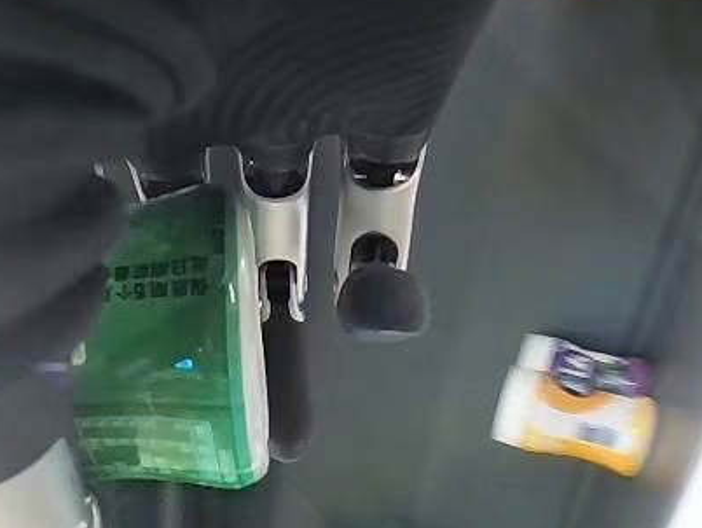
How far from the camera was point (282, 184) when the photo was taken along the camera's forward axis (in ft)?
0.425

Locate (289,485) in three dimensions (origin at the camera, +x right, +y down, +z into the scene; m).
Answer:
(-0.068, 0.250, 0.590)

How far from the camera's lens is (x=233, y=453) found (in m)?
0.098

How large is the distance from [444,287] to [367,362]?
10.4 cm

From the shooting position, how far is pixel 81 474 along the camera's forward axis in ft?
0.257

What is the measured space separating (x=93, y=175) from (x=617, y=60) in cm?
47.7

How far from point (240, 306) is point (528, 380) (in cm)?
38.8

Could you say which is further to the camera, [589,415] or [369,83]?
[589,415]

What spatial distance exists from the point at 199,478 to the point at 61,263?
0.200 ft

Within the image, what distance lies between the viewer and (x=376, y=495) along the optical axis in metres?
0.556

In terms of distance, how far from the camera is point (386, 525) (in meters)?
0.555

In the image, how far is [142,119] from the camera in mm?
64

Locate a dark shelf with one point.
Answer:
[523, 219]

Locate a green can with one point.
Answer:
(173,350)

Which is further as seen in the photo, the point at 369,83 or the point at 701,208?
the point at 701,208

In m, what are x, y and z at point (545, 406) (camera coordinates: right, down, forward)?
(0.146, 0.109, 0.430)

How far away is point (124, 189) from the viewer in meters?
0.120

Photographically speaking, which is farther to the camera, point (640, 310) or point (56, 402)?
point (640, 310)

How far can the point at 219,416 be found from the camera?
97mm
